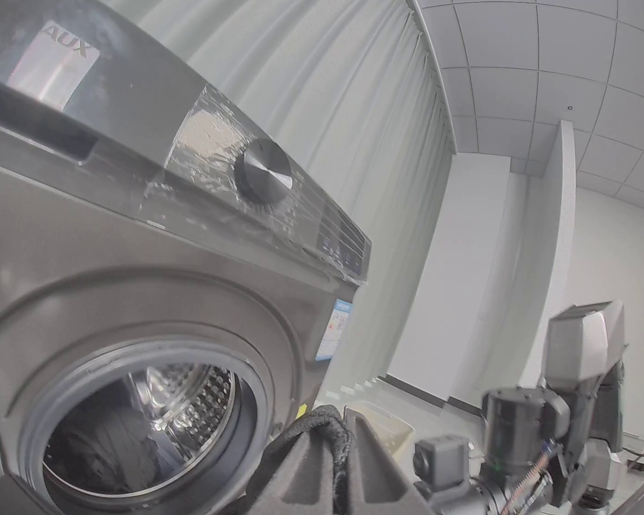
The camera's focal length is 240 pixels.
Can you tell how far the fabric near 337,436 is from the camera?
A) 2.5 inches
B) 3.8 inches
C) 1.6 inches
A
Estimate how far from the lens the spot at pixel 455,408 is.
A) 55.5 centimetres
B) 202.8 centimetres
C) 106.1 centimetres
B
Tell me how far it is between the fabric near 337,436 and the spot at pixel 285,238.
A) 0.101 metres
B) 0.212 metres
B
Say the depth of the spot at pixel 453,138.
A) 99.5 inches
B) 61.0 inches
A
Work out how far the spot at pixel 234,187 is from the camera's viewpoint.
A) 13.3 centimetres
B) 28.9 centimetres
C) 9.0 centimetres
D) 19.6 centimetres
D
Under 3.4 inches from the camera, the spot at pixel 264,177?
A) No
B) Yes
A
